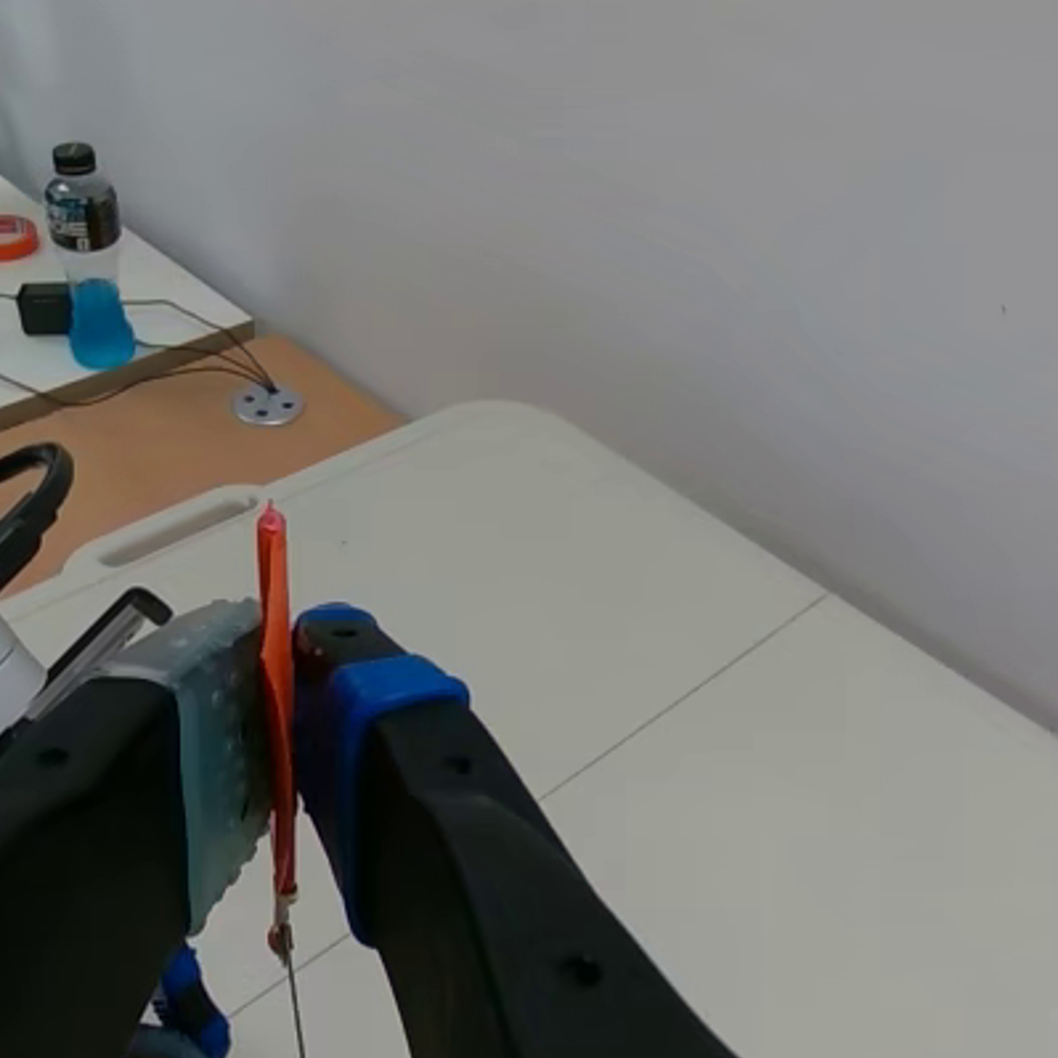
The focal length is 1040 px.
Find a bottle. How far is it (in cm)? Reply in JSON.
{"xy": [86, 229], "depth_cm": 100.1}
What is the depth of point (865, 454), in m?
0.680
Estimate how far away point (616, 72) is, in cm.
69.6
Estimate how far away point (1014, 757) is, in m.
0.523
